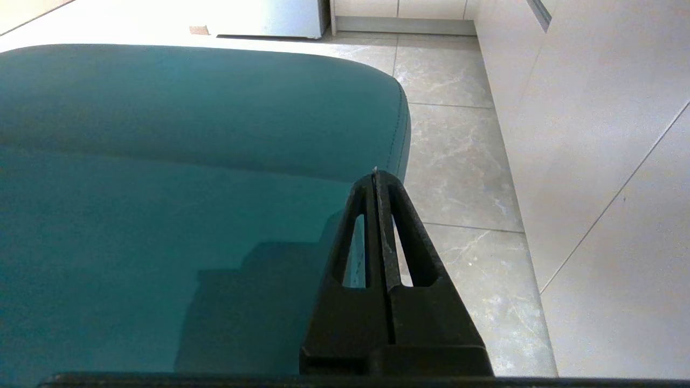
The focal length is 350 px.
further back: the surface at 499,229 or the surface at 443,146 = the surface at 443,146
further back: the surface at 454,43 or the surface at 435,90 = the surface at 454,43
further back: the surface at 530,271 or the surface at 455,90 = the surface at 455,90
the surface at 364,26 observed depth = 1.72 m
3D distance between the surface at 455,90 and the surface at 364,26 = 0.67 m
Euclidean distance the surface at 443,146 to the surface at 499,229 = 0.35 m
